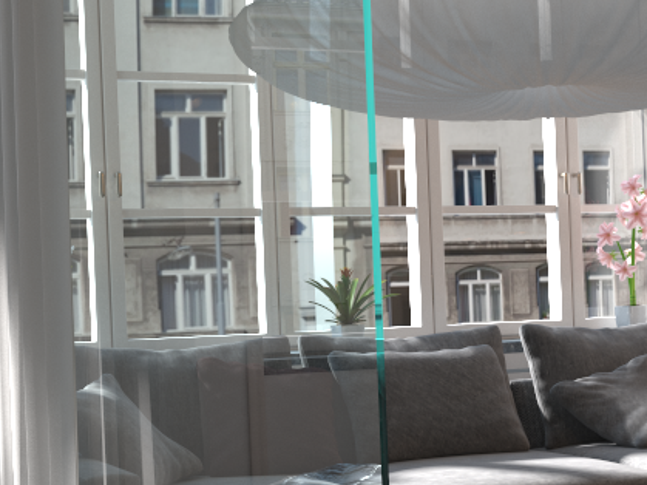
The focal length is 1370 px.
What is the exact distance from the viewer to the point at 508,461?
453 centimetres

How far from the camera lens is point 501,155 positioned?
180 feet

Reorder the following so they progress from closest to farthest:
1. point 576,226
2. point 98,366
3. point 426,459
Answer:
point 98,366
point 426,459
point 576,226

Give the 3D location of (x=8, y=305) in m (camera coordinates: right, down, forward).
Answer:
(-0.61, 0.12, 2.64)

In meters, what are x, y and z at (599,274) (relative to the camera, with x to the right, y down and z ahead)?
(10.82, 1.26, 53.69)

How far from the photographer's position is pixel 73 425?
2377mm

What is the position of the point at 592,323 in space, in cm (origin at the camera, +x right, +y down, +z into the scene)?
(119, 36, 604)

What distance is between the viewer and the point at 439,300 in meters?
5.75

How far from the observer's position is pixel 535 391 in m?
5.26

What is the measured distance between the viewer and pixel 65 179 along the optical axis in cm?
240

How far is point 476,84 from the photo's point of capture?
300 centimetres

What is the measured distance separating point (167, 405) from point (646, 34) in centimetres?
125

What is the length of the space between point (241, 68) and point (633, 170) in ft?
176

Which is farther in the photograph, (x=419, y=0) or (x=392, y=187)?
(x=392, y=187)

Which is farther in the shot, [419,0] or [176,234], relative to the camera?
[419,0]

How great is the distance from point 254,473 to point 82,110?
1051mm

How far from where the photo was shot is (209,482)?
1.94 metres

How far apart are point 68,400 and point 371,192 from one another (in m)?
1.12

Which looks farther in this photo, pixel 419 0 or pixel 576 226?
pixel 576 226

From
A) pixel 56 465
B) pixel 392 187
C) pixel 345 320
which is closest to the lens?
pixel 345 320

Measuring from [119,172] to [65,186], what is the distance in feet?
0.39

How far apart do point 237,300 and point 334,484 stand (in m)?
0.37

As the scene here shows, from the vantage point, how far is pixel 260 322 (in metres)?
1.73
